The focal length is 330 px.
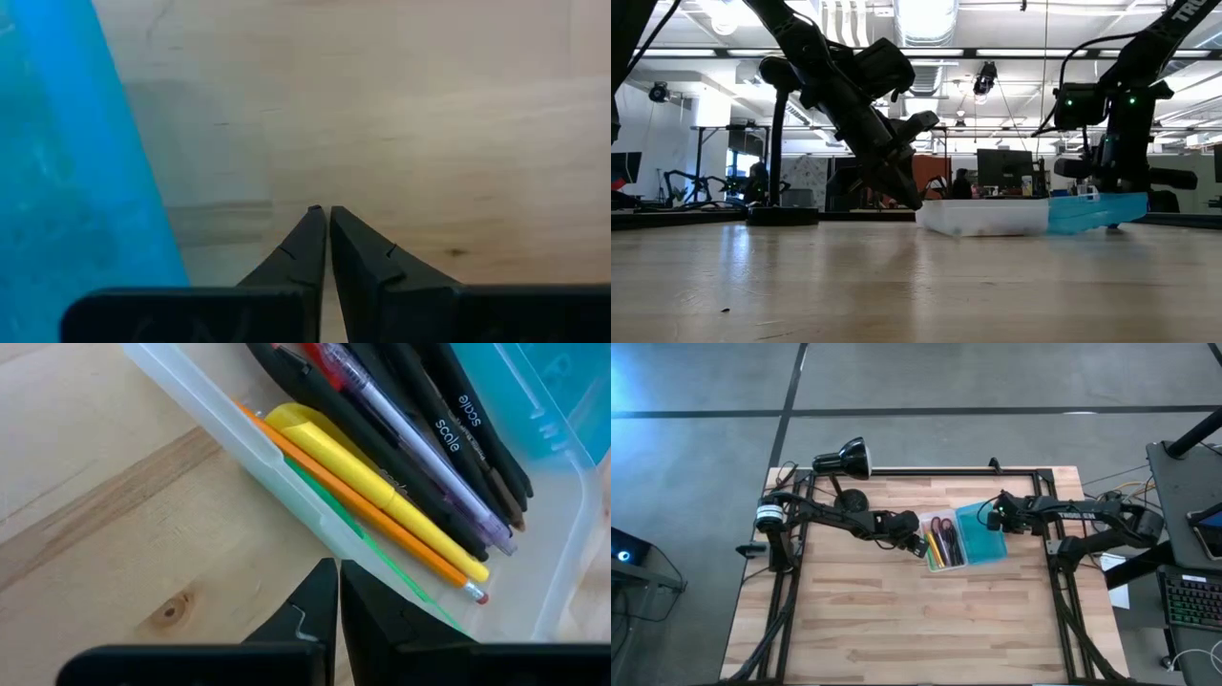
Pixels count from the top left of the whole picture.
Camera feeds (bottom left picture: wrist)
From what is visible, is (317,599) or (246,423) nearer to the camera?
(317,599)

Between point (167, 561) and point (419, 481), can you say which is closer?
point (167, 561)

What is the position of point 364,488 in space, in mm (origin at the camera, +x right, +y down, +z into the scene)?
(27, -12, 151)

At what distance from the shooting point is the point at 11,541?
0.338ft

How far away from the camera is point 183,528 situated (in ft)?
0.41

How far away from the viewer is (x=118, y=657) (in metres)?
0.04

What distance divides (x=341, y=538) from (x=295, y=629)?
0.287 feet

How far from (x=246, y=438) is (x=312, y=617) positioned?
8.9cm

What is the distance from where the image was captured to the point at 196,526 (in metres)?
0.13

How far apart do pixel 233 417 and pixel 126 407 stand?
39 mm

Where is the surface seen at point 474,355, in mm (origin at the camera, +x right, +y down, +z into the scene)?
(104, -98, 203)

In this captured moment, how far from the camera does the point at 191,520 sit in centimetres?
12.8

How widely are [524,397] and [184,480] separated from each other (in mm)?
213

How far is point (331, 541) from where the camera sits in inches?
5.85

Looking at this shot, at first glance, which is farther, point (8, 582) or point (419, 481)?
point (419, 481)

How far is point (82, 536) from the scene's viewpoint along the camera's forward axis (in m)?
0.11

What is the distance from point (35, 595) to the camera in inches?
4.07
